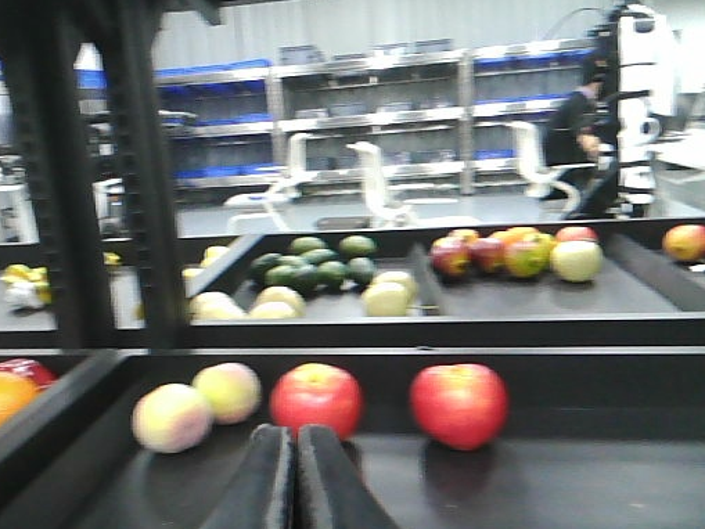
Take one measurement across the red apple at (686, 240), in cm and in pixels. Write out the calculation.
Real span ≈ 7.5 cm
Endpoints: (686, 225), (686, 262)
Span in the image = 262 - 225 = 37 px
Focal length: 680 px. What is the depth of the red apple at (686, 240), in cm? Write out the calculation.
Depth = focal length × real span / span in the image = 680 × 7.5 / 37 = 137.8 cm
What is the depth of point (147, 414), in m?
0.75
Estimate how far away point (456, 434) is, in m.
0.71
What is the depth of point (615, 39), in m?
2.15
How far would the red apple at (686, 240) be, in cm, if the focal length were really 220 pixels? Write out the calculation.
Depth = focal length × real span / span in the image = 220 × 7.5 / 37 = 44.6 cm
